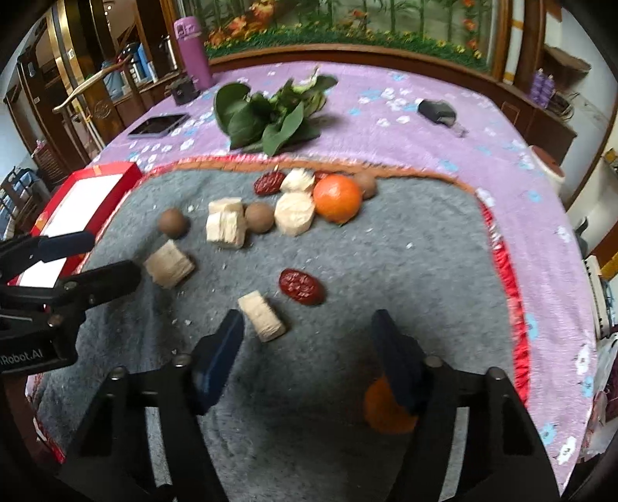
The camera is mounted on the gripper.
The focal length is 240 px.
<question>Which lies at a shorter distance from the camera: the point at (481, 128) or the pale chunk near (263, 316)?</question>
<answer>The pale chunk near (263, 316).</answer>
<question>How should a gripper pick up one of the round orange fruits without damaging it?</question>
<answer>Close the jaws gently around its middle and use only enough force to lift it without squashing it.</answer>
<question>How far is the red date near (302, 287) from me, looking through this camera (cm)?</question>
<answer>13.5 cm.</answer>
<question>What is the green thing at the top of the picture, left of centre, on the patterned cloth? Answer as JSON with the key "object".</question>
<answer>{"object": "leafy plant"}</answer>
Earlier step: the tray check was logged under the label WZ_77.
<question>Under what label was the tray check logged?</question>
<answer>WZ_77</answer>
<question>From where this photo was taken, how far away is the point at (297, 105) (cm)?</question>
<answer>20.1 cm.</answer>
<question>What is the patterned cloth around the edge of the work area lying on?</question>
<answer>A table</answer>
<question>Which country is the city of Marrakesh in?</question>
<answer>Morocco</answer>
